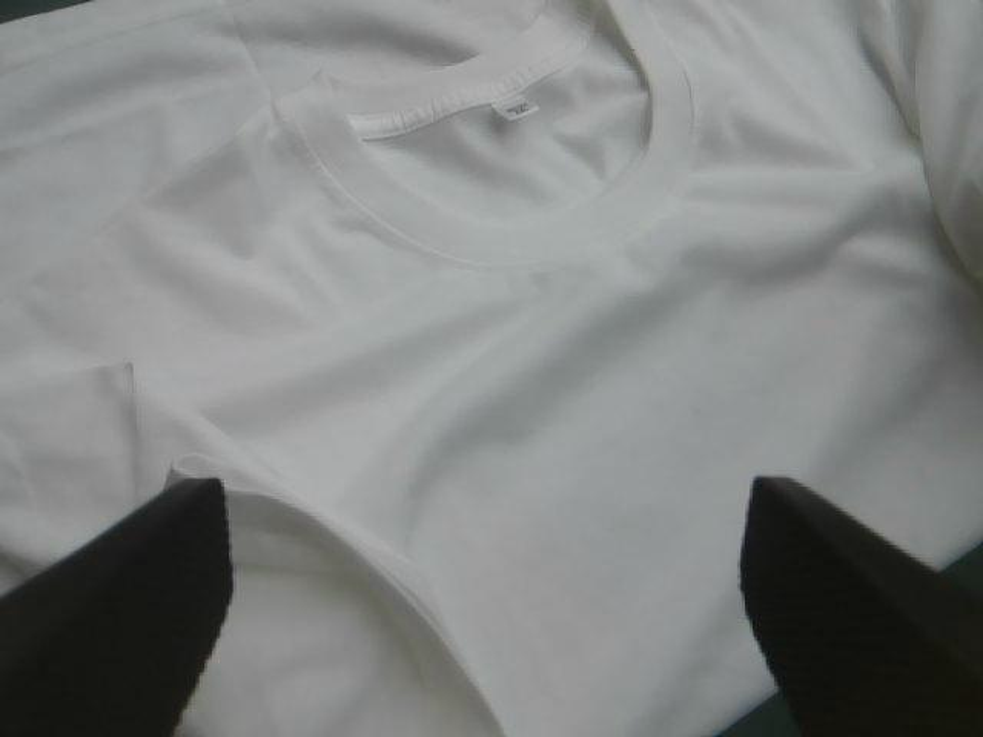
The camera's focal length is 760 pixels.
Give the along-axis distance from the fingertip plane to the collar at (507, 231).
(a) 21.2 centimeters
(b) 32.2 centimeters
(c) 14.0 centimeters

(a)

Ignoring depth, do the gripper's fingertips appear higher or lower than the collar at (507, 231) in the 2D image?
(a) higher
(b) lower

(b)

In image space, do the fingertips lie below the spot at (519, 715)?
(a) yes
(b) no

(b)

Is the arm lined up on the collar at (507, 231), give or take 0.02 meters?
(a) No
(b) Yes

(b)

